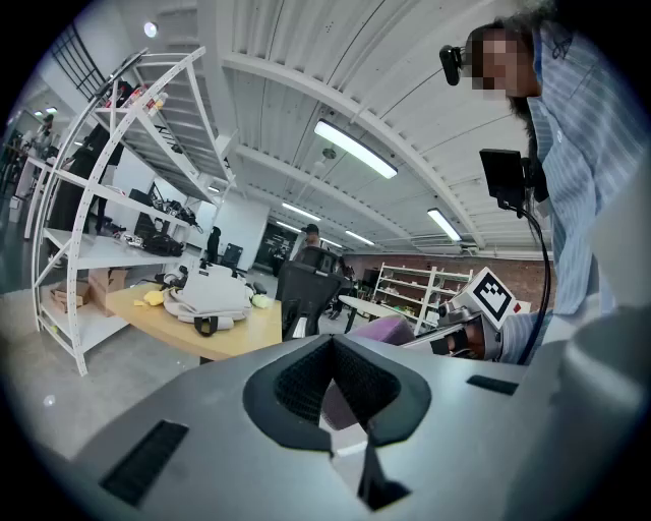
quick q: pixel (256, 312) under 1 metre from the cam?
Yep
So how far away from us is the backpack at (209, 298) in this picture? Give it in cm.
Maybe 44.2 centimetres.
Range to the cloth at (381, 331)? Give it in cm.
Maybe 18.7 centimetres.
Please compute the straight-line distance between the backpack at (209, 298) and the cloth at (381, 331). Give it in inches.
My estimate is 21.5 inches.
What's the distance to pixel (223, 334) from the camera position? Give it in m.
About 0.384 metres from the camera.
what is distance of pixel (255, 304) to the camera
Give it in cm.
71.2 centimetres, roughly.
